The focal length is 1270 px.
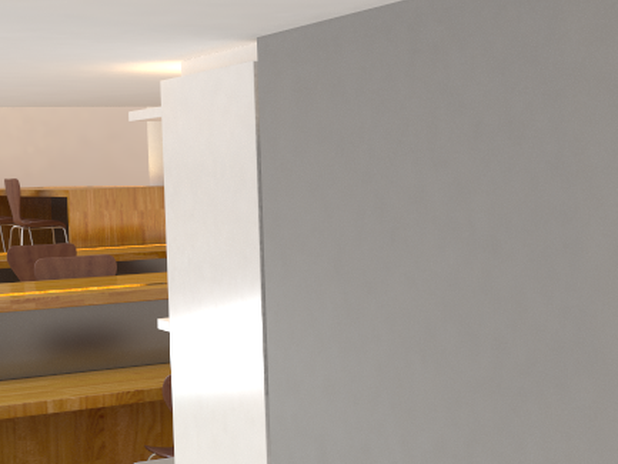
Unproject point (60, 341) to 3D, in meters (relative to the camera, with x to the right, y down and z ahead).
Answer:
(-0.98, 0.43, 5.02)

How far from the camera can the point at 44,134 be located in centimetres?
1185

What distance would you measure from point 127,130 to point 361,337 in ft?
36.1

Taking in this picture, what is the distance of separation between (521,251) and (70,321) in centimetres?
409

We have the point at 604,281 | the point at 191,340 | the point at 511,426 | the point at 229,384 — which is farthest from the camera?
the point at 191,340

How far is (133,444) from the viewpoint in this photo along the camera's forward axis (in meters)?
5.11

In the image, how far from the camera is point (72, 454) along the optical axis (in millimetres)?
5000

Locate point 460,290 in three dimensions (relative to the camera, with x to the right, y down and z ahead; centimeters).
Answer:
(15, 6, 121)

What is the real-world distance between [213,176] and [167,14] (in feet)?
1.43

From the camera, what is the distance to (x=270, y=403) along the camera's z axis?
1.62 m

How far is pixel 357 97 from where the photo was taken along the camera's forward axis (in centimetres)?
138

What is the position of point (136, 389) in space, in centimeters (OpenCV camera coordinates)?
(-62, 57, 461)

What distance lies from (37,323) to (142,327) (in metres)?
0.43

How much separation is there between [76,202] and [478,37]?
23.9 ft

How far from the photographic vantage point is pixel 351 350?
4.65ft

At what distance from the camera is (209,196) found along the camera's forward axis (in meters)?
1.78

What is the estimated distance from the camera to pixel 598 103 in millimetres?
1016

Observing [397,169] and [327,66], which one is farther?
[327,66]

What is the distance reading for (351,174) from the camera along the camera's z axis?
4.58 ft

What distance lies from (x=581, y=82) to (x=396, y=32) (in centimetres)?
31

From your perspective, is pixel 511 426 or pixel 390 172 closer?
pixel 511 426

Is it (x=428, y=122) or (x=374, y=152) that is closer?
(x=428, y=122)

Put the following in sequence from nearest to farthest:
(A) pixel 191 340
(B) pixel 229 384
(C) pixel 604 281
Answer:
(C) pixel 604 281
(B) pixel 229 384
(A) pixel 191 340
